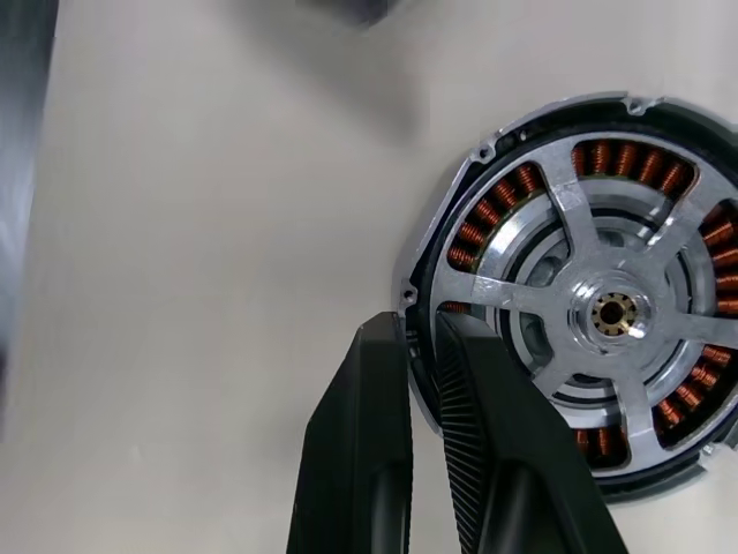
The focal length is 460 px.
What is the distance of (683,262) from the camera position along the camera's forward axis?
10.5cm

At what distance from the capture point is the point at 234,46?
11.4cm

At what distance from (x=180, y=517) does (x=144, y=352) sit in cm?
4.3

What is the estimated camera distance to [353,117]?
0.122 m

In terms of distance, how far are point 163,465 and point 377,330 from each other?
72mm

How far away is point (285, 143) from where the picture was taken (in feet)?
0.388

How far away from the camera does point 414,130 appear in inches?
4.97

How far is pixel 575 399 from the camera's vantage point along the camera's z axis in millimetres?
108

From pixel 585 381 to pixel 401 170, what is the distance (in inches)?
2.79

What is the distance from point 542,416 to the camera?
2.49 inches

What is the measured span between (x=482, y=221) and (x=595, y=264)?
27 millimetres

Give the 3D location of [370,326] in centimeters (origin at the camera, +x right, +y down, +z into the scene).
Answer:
(0.1, 0.9, 8.5)

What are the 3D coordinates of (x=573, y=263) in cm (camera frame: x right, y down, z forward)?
(4.7, -0.3, 10.2)

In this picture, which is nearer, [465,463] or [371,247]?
[465,463]

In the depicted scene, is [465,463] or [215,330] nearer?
[465,463]

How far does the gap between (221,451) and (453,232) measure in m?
0.080

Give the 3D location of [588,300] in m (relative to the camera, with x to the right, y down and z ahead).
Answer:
(0.051, 0.005, 0.102)

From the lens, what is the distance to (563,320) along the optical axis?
0.103 m

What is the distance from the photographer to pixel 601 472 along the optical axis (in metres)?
0.104

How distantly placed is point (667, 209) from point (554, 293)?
0.109 ft
